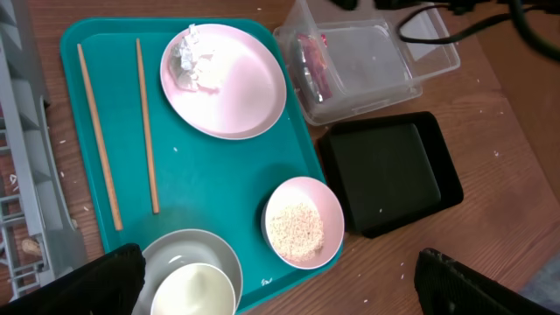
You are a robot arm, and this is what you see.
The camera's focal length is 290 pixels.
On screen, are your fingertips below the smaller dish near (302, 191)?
Yes.
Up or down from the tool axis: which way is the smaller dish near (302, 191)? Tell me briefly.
It's down in the gripper's frame.
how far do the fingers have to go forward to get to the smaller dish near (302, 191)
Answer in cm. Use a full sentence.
The smaller dish near (302, 191) lies ahead of the gripper tips, along the gripper axis, by 28.4 centimetres.
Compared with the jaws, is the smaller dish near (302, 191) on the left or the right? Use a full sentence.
To bring the tool in line with the smaller dish near (302, 191), nudge it right.
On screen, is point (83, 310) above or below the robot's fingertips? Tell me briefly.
In the photo, point (83, 310) is below the robot's fingertips.
